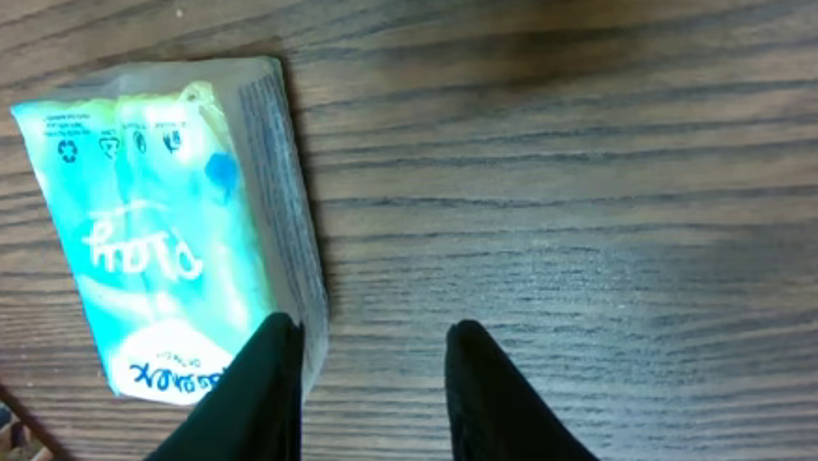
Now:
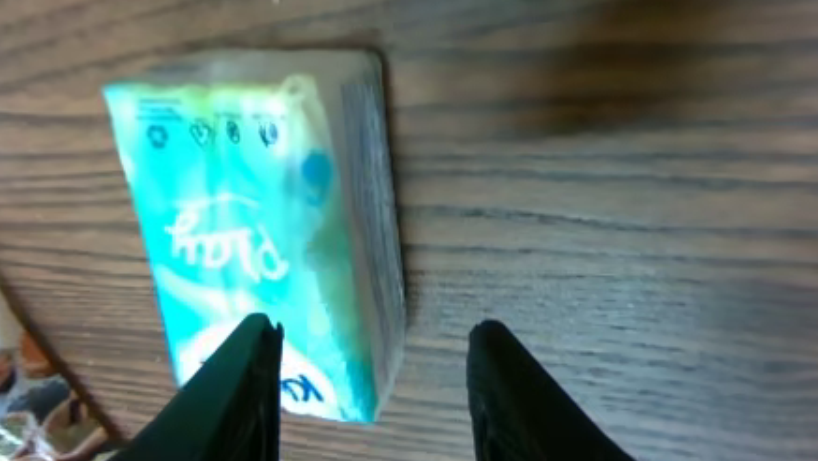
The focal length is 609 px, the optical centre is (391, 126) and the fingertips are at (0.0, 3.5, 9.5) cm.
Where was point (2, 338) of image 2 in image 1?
out of view
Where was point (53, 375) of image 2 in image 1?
out of view
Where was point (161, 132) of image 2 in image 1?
[71, 146]
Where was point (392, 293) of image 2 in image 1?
[309, 284]
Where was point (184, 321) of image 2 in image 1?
[110, 329]
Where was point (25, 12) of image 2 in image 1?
out of view
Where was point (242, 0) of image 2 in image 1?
[148, 16]
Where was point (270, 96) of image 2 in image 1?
[171, 104]
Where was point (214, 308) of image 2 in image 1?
[137, 313]
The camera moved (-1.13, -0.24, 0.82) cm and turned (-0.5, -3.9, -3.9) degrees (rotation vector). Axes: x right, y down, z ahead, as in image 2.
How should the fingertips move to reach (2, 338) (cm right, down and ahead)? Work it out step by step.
Same point in image 1: out of view, so can't triangulate
Estimated depth ~ 17.9 cm
Right of the camera ~ -11.6 cm
Down from the camera ~ 6.3 cm
Offset = (right, down, depth) - fingertips = (-11.6, 6.3, 17.9) - (0.0, 3.5, 9.5) = (-11.6, 2.8, 8.4) cm
Is that point where the fingertips would close? no
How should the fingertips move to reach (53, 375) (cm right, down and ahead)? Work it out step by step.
Same point in image 1: out of view, so can't triangulate
Estimated depth ~ 18.6 cm
Right of the camera = (x - centre x) * depth / focal length = (53 - 391) * 18.6 / 609 = -10.3 cm
Down from the camera = (y - centre y) * depth / focal length = (375 - 126) * 18.6 / 609 = 7.6 cm
Offset = (right, down, depth) - fingertips = (-10.3, 7.6, 18.6) - (0.0, 3.5, 9.5) = (-10.3, 4.1, 9.1) cm
Is that point where the fingertips would close? no
